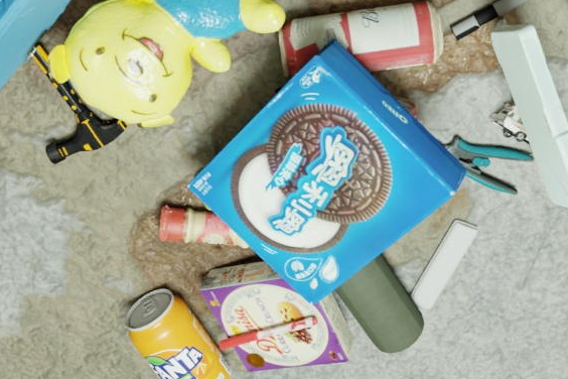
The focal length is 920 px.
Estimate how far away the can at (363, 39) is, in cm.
98.0
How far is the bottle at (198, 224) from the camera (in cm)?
108.9
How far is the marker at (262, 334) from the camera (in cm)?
110.9
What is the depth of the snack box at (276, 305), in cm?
112.7
